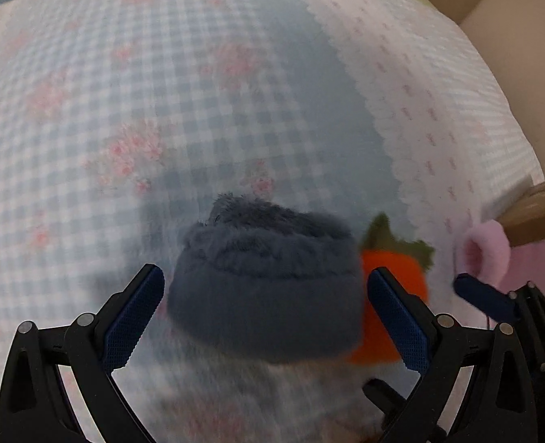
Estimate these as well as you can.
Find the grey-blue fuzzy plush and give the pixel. [266, 281]
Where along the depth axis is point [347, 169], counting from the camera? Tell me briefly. It's about 20 centimetres away.
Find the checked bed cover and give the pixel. [144, 91]
